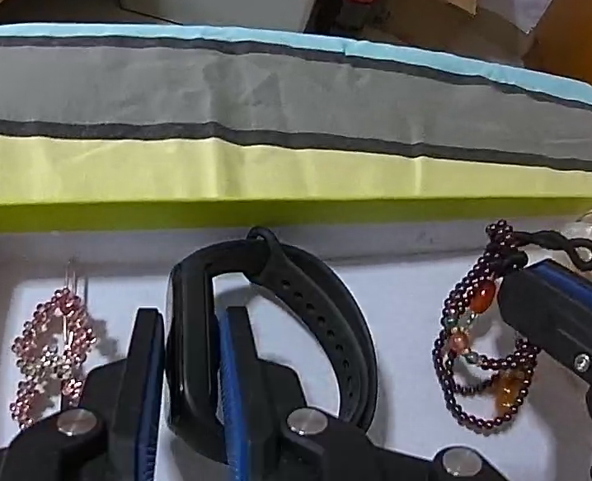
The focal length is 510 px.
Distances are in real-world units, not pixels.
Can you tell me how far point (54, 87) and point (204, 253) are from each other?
101 mm

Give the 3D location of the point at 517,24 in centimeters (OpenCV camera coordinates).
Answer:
(65.7, -57.9, 125.3)

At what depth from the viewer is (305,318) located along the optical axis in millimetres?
148

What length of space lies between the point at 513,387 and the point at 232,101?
0.15 metres

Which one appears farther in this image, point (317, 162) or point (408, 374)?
point (317, 162)

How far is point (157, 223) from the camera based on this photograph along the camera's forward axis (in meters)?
0.14

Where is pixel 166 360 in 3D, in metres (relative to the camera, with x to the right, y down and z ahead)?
(-0.030, 0.029, 0.116)

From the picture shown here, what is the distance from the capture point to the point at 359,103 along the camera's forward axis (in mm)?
221

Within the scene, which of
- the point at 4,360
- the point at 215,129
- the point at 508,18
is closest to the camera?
the point at 4,360

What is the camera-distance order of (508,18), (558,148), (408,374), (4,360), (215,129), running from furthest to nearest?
(508,18)
(558,148)
(215,129)
(408,374)
(4,360)

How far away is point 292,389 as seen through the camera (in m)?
0.09

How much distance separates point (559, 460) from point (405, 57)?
20.2 centimetres

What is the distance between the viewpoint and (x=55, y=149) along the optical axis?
16.3cm

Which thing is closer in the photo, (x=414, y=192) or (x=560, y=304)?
(x=560, y=304)

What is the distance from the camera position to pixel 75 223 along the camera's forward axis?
0.13 meters

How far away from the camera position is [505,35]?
1.27 metres

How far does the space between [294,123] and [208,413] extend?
0.13m

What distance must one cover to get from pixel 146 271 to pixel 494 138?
18.4cm

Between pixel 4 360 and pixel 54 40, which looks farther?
pixel 54 40

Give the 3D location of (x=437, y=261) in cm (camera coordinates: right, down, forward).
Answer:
(5.4, 0.8, 18.7)

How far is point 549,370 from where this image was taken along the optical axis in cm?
18.1

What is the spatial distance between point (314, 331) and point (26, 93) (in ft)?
0.45

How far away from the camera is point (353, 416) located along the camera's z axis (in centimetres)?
12.5
